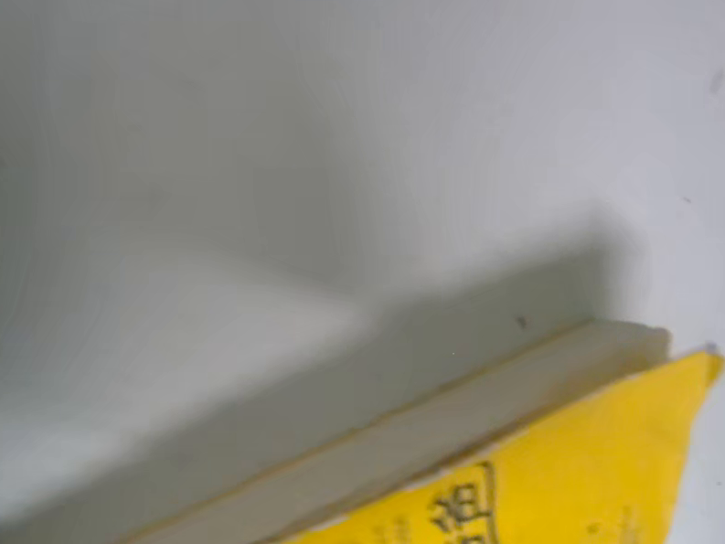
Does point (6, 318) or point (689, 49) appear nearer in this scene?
point (6, 318)

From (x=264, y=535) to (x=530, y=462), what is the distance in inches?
2.52

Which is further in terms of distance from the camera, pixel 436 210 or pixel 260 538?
pixel 436 210

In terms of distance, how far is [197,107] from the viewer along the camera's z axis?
0.11 meters

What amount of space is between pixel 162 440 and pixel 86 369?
19mm

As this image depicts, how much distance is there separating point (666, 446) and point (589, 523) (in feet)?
0.10

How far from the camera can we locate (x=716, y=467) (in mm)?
235

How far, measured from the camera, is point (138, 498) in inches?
4.30

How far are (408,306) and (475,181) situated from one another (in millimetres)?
32

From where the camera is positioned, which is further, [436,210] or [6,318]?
[436,210]

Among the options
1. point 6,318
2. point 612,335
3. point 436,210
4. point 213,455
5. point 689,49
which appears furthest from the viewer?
point 689,49

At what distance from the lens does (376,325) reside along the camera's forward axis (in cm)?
13.7

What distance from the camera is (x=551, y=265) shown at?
0.17m

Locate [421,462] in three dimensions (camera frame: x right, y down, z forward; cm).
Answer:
(1.2, 3.8, 12.8)

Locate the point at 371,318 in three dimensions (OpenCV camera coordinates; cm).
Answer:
(0.2, 1.0, 13.6)

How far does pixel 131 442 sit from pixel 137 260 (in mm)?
31

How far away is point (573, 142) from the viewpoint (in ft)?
0.55

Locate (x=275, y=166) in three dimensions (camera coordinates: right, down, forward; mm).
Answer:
(-17, -18, 119)

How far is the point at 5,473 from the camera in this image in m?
0.10

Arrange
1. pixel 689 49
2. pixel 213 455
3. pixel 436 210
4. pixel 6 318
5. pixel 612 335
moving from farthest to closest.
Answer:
pixel 689 49
pixel 612 335
pixel 436 210
pixel 213 455
pixel 6 318

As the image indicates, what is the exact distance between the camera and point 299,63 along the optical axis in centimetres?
12.1

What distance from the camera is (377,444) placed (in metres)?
0.13

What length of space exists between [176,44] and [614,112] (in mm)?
119
